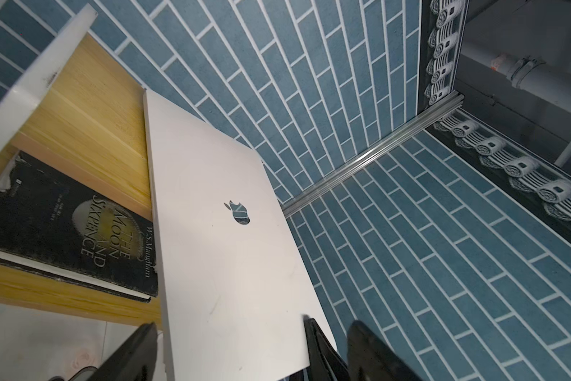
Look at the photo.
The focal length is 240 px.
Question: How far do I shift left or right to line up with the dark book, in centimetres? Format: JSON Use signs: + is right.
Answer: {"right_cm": -23.8}

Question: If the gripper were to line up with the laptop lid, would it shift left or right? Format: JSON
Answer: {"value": "left"}

